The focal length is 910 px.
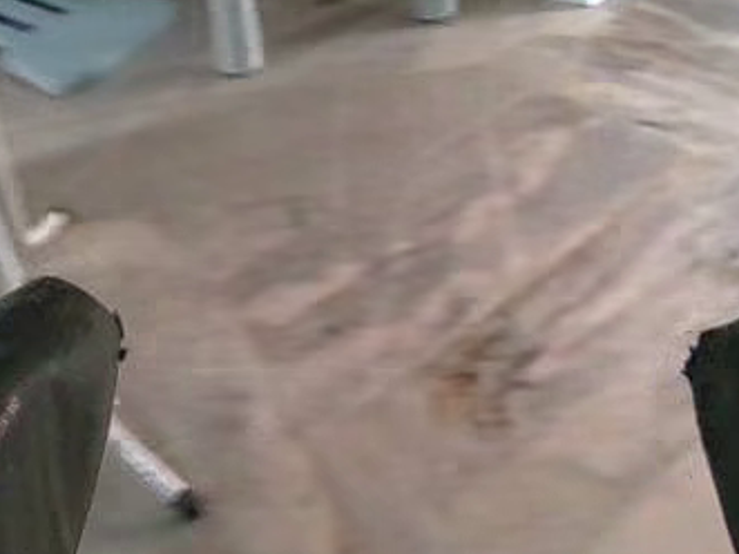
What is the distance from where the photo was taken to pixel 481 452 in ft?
3.388

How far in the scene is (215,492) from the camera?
0.988 m

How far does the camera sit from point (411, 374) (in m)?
1.121

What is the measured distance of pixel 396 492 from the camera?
3.253 feet

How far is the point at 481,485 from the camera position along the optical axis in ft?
3.278

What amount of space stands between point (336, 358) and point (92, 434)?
1.052 metres

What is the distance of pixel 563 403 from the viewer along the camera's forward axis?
1.090 metres

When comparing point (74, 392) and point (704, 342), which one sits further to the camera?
point (704, 342)

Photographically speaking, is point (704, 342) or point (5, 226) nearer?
point (704, 342)

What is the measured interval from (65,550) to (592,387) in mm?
1075

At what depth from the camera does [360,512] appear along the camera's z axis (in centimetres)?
97.1

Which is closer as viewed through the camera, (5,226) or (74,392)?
(74,392)

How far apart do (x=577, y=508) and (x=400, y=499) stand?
0.624ft

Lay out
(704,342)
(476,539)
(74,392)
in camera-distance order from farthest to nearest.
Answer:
1. (476,539)
2. (704,342)
3. (74,392)

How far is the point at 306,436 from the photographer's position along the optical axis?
3.426 feet

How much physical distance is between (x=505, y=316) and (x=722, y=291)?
0.301 meters

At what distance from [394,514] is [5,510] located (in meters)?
0.935

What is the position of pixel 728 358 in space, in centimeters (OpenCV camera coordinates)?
(3.7, 0.9, 9.6)

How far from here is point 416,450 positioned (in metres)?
1.034

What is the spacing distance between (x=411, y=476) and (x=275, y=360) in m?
0.239

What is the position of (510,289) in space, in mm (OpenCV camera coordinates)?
(189, 18, 1235)

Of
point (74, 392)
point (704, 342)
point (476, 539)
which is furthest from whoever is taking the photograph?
point (476, 539)

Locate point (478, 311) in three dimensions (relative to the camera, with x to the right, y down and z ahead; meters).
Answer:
(0.143, 0.047, 1.205)
